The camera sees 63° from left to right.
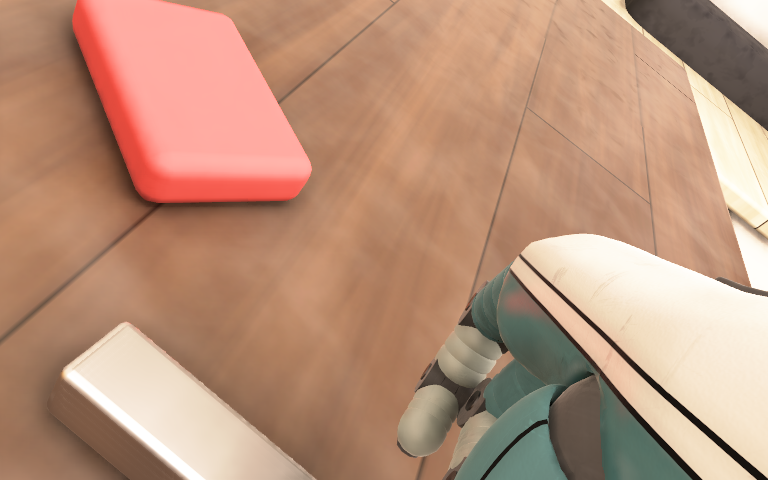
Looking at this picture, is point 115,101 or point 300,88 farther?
point 300,88

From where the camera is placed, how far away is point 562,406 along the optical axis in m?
0.09

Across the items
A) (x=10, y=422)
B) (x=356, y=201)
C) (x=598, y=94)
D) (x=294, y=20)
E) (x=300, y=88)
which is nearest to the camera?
(x=10, y=422)

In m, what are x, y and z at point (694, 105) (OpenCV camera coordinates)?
(0.446, -0.193, 0.908)

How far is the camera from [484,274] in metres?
0.34

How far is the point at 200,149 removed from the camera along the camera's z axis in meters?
0.24

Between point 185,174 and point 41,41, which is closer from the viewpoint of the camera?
point 185,174

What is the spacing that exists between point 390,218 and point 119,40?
149 mm

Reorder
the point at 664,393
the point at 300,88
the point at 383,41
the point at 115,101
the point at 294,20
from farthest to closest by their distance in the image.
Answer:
the point at 383,41 > the point at 294,20 > the point at 300,88 > the point at 115,101 > the point at 664,393

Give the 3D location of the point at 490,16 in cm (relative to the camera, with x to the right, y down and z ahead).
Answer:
(10.9, -22.8, 64.5)

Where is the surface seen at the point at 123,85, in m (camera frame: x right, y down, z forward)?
(-0.102, -0.061, 0.248)

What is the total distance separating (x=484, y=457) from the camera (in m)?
0.09

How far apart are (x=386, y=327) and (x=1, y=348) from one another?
146 mm

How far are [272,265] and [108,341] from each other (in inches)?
3.62

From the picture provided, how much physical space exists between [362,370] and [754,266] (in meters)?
1.23

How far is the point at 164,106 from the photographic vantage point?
9.76 inches

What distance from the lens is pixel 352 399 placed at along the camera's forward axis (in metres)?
0.24

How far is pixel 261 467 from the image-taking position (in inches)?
7.03

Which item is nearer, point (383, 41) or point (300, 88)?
point (300, 88)

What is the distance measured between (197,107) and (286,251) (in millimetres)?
70

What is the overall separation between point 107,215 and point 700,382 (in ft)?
0.71

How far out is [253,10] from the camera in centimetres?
38.8

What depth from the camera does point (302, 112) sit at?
34.6 centimetres
